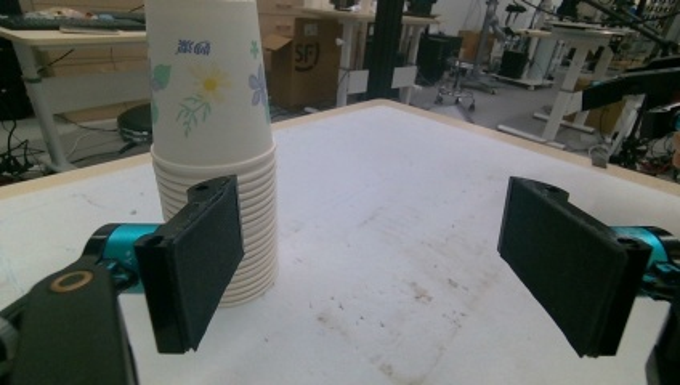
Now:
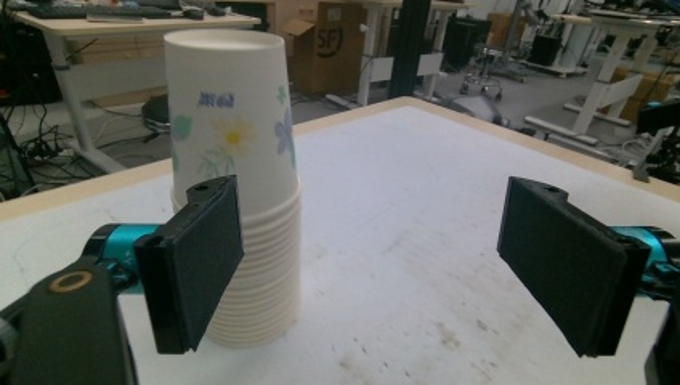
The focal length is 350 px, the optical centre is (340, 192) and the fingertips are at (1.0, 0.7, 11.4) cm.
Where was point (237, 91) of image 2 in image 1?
[213, 39]
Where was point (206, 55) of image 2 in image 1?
[183, 4]
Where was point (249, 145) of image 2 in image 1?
[225, 92]
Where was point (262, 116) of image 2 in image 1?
[236, 65]
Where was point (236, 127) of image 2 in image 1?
[212, 74]
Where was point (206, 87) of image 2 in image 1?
[183, 35]
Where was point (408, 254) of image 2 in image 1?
[382, 226]
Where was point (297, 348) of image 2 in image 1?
[276, 307]
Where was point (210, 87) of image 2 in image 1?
[188, 35]
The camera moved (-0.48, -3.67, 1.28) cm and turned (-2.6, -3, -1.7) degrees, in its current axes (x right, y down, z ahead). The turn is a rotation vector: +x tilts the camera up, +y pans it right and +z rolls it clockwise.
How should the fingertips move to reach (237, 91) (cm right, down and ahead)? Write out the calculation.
Same point in image 1: (213, 39)
Lens distortion: small
Corrected for the turn = (213, 39) rotated by (2.6, 3, 1.7) degrees = (236, 19)
Parallax in y = 19 − 91 = -72 px
Pixels from centre = 19 − 192 = -173 px
Depth = (focal length × move down − pixels from centre × move ahead) ÷ parallax = (350 × (-3.67) − (-173) × 1.28) ÷ (-72) = (-1284.5 − (-221.44)) ÷ (-72) = -1063.06 ÷ (-72) = 14.8 cm
Right of the camera = (x − centre x) × depth ÷ focal length = (237 − 340) × 14.8 ÷ 350 = -4.4 cm
Down from the camera = (y − centre y) × depth ÷ focal length = (91 − 192) × 14.8 ÷ 350 = -4.3 cm
Offset = (right, down, depth) − fingertips = (-4.4, -4.3, 14.8) − (1.0, 0.7, 11.4) = (-5.4, -5.0, 3.4) cm
Between the fingers? no
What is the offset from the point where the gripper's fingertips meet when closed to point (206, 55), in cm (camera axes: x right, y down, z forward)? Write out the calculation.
Same point in image 1: (183, 4)
Lens distortion: small
Corrected for the turn = (183, 4) rotated by (2.6, 3, 1.7) degrees = (207, -17)
Parallax in y = -17 − 55 = -72 px
Pixels from centre = -17 − 192 = -209 px
Depth = (focal length × move down − pixels from centre × move ahead) ÷ parallax = (350 × (-3.67) − (-209) × 1.28) ÷ (-72) = (-1284.5 − (-267.52)) ÷ (-72) = -1016.98 ÷ (-72) = 14.1 cm
Right of the camera = (x − centre x) × depth ÷ focal length = (206 − 340) × 14.1 ÷ 350 = -5.4 cm
Down from the camera = (y − centre y) × depth ÷ focal length = (55 − 192) × 14.1 ÷ 350 = -5.5 cm
Offset = (right, down, depth) − fingertips = (-5.4, -5.5, 14.1) − (1.0, 0.7, 11.4) = (-6.4, -6.2, 2.7) cm
Between the fingers? no
